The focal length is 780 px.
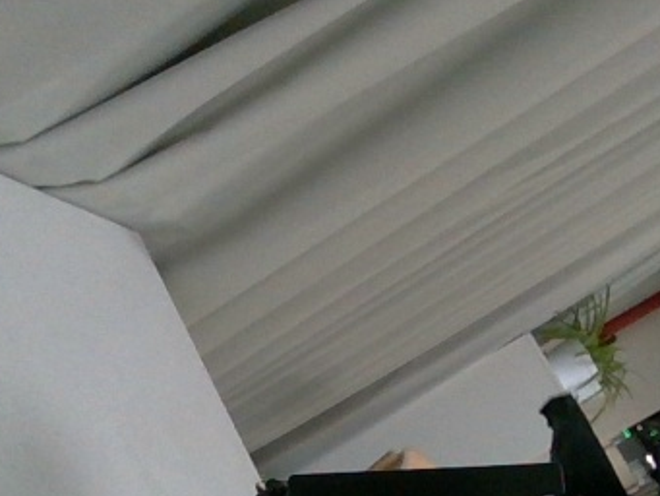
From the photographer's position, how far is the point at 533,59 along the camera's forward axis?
0.93 m

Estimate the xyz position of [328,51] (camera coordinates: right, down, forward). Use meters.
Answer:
(-0.002, -0.195, 0.801)

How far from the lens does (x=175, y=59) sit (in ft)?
2.34

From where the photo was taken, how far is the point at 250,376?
142.4 centimetres

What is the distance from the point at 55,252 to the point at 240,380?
691mm

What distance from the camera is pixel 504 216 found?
53.79 inches

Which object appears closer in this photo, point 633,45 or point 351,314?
point 633,45

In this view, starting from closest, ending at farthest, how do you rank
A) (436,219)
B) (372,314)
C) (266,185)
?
1. (266,185)
2. (436,219)
3. (372,314)

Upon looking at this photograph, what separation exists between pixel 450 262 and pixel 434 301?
202 mm

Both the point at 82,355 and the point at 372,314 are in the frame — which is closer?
the point at 82,355

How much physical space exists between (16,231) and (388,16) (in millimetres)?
412

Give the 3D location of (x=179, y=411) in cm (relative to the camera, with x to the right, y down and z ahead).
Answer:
(-16.4, 17.8, 83.0)

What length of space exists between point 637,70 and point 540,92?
0.21 m

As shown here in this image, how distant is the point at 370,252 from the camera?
1.21 m

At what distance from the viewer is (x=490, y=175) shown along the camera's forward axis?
1175 mm

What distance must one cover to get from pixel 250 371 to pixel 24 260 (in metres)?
0.74

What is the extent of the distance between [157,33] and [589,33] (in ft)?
1.68

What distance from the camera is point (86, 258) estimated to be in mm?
837

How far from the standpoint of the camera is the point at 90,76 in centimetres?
66.7

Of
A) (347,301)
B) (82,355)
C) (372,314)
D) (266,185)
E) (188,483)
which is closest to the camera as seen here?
(82,355)

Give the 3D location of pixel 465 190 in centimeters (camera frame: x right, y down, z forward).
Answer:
(20.5, -8.4, 117.9)

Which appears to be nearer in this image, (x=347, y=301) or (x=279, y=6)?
(x=279, y=6)

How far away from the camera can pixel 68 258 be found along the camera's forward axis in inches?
31.41
